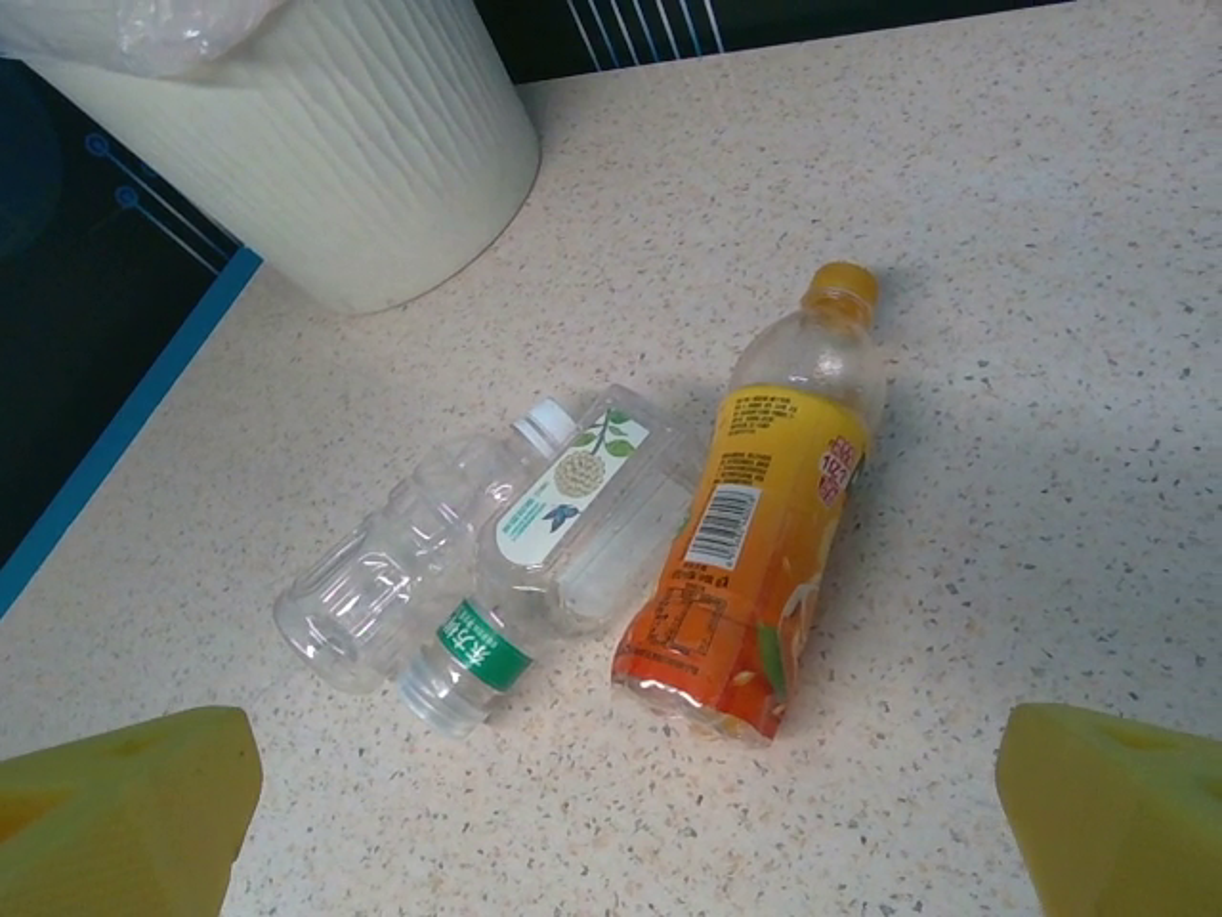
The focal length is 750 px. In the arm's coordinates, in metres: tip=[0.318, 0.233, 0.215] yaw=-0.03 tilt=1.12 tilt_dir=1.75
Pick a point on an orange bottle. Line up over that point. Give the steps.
Orange bottle: at (764, 554)
Where the gripper would land: (865, 897)
Error right in the image: about -0.007 m
Error up in the image: about 0.099 m
Image right, in the arm's axes = (cos(yaw), sin(yaw)) = (cos(-0.03), sin(-0.03)) = (1.000, -0.030)
Image up, in the arm's axes = (-sin(yaw), cos(yaw)) = (0.030, 1.000)
Move = error right * image right + error up * image up = -0.007 * (1.000, -0.030) + 0.099 * (0.030, 1.000) = (-0.004, 0.099) m
New position = tip + move = (0.318, 0.233) + (-0.004, 0.099) = (0.314, 0.332) m
Distance to move = sqrt((-0.004)^2 + 0.099^2) = 0.099 m
Lined up to begin with (within 0.02 m)? 0.099 >= 0.02, so no
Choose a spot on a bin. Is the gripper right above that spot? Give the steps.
Bin: at (363, 153)
Where the gripper would land: (865, 897)
Error right in the image: about -0.199 m
Error up in the image: about 0.378 m
Image right, in the arm's axes = (cos(yaw), sin(yaw)) = (cos(-0.03), sin(-0.03)) = (1.000, -0.030)
Image up, in the arm's axes = (-sin(yaw), cos(yaw)) = (0.030, 1.000)
Move = error right * image right + error up * image up = -0.199 * (1.000, -0.030) + 0.378 * (0.030, 1.000) = (-0.188, 0.384) m
New position = tip + move = (0.318, 0.233) + (-0.188, 0.384) = (0.130, 0.617) m
Distance to move = sqrt((-0.188)^2 + 0.384^2) = 0.428 m
Lined up (within 0.02 m)? 0.428 >= 0.02, so no
